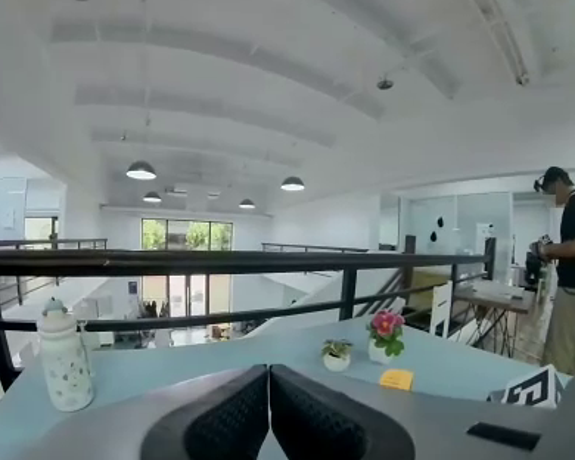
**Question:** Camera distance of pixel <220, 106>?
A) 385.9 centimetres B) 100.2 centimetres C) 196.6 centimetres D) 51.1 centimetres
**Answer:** A

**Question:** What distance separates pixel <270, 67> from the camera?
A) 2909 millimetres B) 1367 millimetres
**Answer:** A

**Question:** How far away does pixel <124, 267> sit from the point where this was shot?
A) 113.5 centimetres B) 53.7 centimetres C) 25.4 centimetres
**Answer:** B

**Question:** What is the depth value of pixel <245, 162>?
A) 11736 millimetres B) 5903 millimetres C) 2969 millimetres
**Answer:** B

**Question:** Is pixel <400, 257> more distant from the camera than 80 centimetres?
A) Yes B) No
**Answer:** A

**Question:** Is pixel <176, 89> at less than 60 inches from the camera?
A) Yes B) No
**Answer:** B

